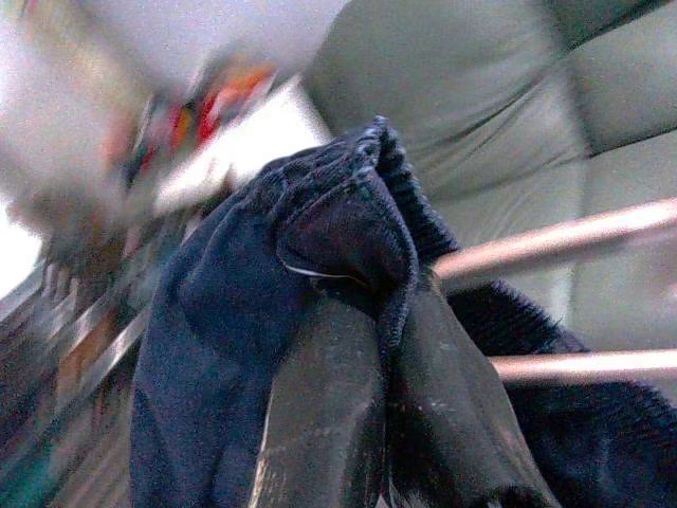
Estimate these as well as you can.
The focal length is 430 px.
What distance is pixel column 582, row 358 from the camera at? 9.7 cm
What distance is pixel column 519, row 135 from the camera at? 91.5 cm
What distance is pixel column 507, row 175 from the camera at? 93.2 cm
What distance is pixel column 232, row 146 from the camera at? 96.0 cm
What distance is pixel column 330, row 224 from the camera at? 7.9 cm
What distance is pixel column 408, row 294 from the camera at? 7.1 cm
